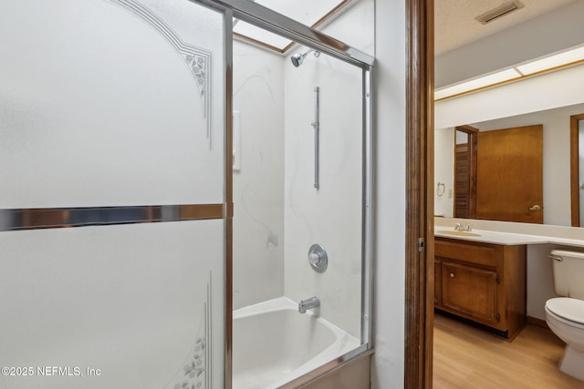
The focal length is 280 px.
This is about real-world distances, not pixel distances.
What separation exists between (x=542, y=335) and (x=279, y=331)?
211 cm

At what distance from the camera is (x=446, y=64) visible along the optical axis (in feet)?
8.52

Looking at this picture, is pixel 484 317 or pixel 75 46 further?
pixel 484 317

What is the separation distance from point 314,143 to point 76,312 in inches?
55.5

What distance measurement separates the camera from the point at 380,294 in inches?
55.5

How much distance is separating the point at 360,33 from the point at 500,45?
5.09 feet

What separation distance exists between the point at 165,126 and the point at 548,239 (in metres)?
2.81

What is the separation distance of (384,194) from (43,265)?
1.31m

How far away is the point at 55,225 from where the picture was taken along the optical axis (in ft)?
2.37

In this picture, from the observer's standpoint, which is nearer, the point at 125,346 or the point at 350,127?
the point at 125,346

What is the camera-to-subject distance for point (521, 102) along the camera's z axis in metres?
2.44

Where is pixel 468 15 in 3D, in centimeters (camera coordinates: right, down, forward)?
(128, -130, 201)

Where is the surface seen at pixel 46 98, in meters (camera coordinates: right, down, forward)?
(-0.62, -0.24, 0.71)

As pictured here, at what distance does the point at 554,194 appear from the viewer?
2258 mm

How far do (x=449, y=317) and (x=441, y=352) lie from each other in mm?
612

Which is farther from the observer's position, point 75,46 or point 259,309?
point 259,309

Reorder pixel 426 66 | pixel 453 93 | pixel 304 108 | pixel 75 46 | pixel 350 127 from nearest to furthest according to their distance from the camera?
1. pixel 75 46
2. pixel 426 66
3. pixel 350 127
4. pixel 304 108
5. pixel 453 93

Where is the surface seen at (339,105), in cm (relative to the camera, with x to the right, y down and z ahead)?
(27, -51, 159)

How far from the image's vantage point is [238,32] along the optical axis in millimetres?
1494

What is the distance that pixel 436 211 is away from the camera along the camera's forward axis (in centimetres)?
301

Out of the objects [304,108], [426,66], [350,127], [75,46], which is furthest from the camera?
[304,108]

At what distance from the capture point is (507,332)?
7.02ft

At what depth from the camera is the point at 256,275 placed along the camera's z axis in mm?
1984
